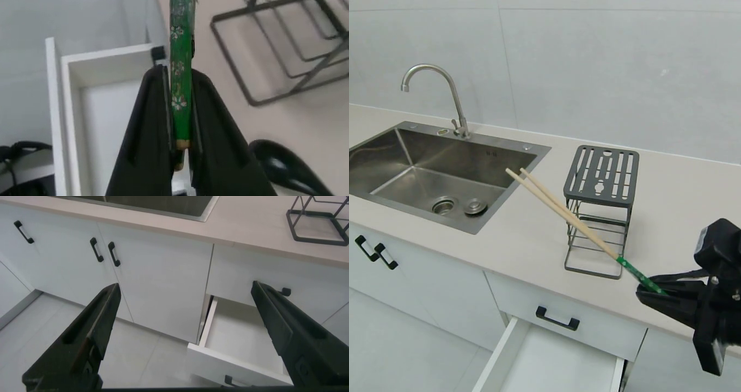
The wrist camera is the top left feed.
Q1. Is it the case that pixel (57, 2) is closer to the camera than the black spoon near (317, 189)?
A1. Nope.

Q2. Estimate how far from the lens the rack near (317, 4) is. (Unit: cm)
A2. Looks like 40.9 cm.

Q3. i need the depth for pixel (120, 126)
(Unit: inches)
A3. Looks like 27.9 in.

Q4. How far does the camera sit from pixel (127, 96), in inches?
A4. Close to 29.2 in.

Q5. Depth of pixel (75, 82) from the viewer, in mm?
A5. Close to 700 mm.

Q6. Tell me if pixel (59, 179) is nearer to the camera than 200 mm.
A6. Nope.

